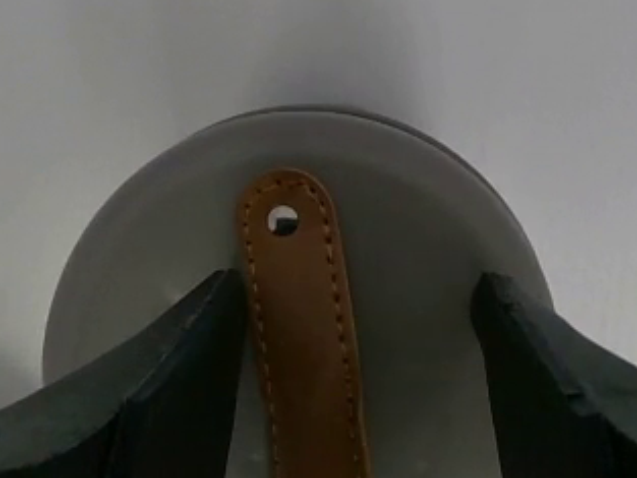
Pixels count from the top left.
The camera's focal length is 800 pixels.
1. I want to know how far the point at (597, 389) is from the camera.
9.0 centimeters
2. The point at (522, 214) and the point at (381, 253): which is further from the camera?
the point at (522, 214)
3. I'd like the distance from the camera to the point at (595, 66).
30.1 centimeters
